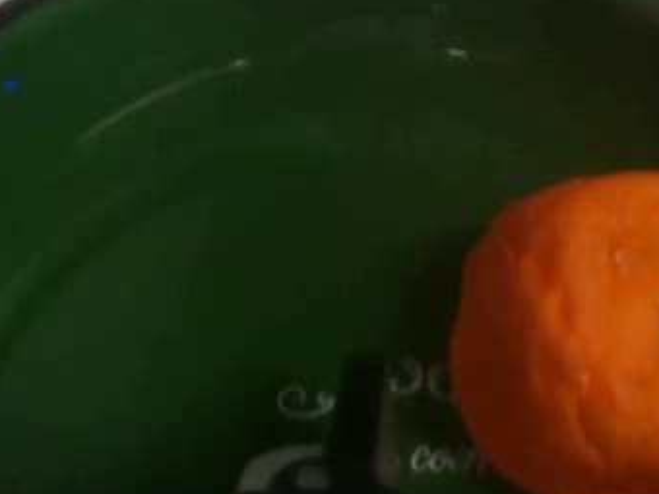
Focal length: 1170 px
### If I'm looking through this camera, how far away is the surface at (375, 310)? Answer in cm.
22.6 cm

### Could you estimate how far the surface at (615, 43) is from the camera? Answer in cm.
22.5 cm

### Are the camera and the surface at (421, 411) separated by more than 30 cm?
no

### Distance from camera to the surface at (369, 316): does it exceed 36 cm?
no

### Estimate depth: the surface at (121, 61). Answer in cm.
21.1 cm

### What's the depth of the surface at (80, 374) in this frame? Answer in cm.
21.8 cm

### how far away is the surface at (311, 425) from the camera in this shot
Answer in cm.
21.9 cm

